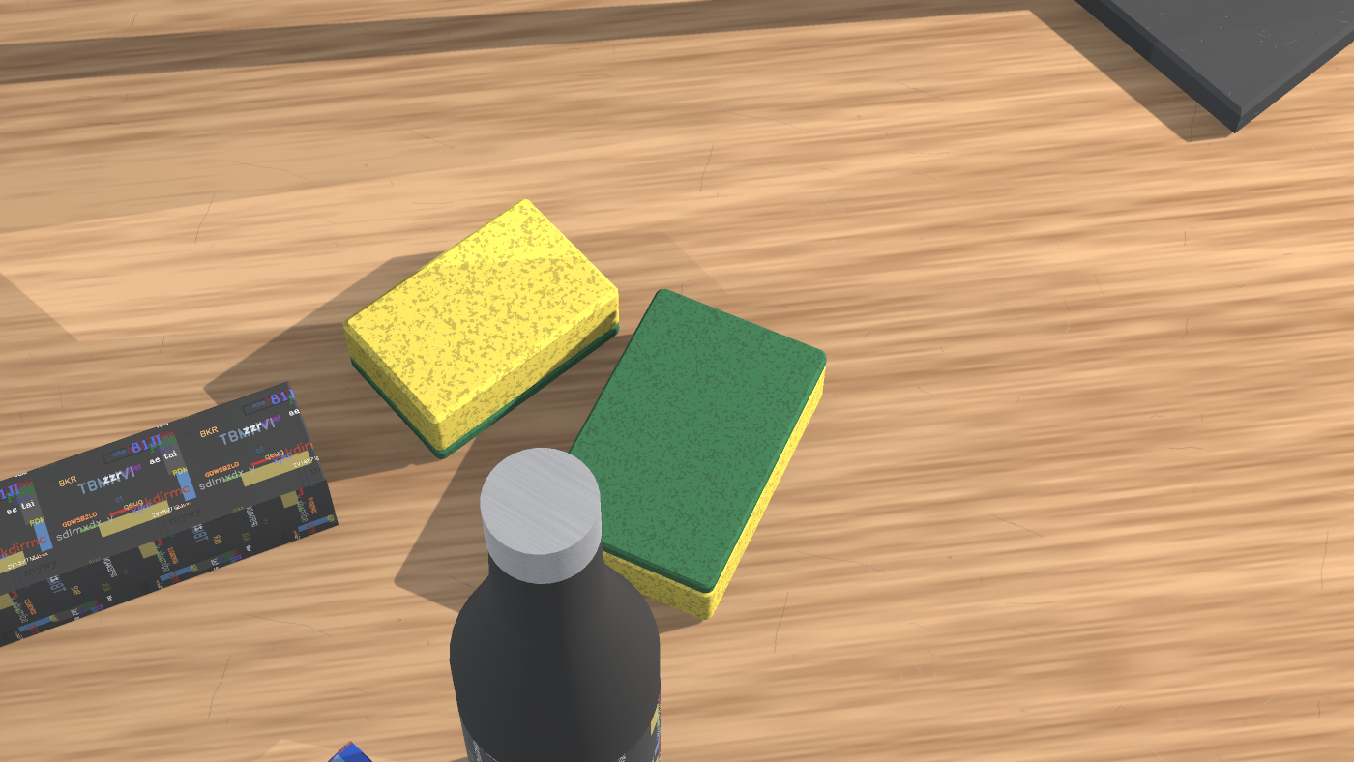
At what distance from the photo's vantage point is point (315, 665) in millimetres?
806

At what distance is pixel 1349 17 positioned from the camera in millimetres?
933

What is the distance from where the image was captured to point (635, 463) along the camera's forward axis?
814mm

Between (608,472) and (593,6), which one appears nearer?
(608,472)

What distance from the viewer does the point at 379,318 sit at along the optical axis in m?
0.842

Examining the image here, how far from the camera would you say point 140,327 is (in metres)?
0.875

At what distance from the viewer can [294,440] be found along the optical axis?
2.654ft

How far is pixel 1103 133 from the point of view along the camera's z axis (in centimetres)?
92.2

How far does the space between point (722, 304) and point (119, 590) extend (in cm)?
24.6

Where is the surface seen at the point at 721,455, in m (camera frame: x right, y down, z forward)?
(0.016, 0.026, 0.816)

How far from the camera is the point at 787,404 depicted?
0.826 metres

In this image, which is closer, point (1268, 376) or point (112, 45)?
point (1268, 376)

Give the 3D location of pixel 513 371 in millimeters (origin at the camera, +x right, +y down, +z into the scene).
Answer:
(-59, -3, 835)

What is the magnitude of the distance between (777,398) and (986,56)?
0.200 metres

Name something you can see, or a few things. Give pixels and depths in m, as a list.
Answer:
- sponge [694,445]: 0.818 m

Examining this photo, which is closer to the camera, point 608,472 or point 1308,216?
point 608,472

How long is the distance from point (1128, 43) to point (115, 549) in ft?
1.470

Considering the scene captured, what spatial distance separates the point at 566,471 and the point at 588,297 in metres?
0.269
